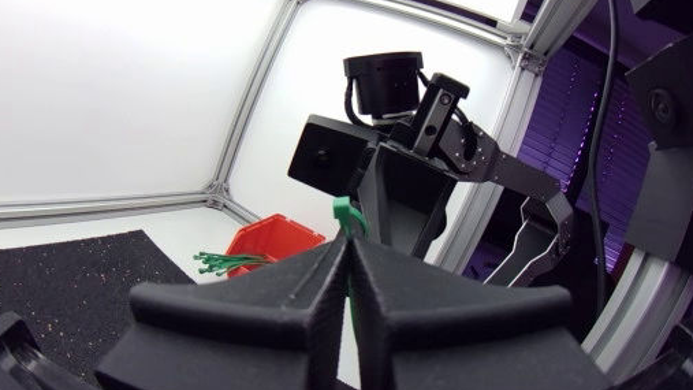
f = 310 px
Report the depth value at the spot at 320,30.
84cm
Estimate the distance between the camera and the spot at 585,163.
199cm
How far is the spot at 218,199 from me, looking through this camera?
93cm
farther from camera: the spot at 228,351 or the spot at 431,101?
the spot at 431,101
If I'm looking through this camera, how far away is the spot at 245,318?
4cm
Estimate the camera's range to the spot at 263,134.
92cm
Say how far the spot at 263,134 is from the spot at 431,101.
82cm
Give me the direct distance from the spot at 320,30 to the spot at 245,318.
95cm
